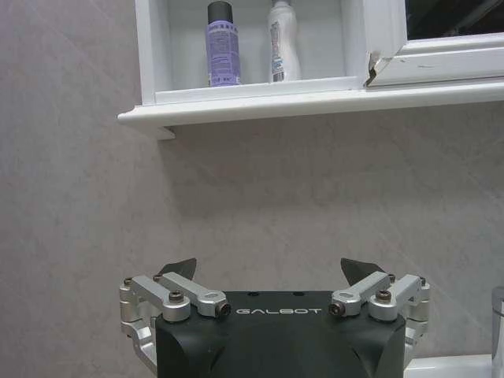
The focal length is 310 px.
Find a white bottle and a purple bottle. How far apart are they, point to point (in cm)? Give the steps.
White bottle: at (286, 70), depth ≈ 42.9 cm
Purple bottle: at (223, 55), depth ≈ 40.6 cm
Difference across the image ≈ 8.6 cm
Depth difference = 42.9 - 40.6 = 2.3 cm
Straight-line distance = sqrt(difference across the image^2 + depth difference^2) = sqrt(8.6^2 + 2.3^2) = 8.9 cm
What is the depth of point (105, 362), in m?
0.502
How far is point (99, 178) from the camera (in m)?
0.499
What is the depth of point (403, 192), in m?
0.479
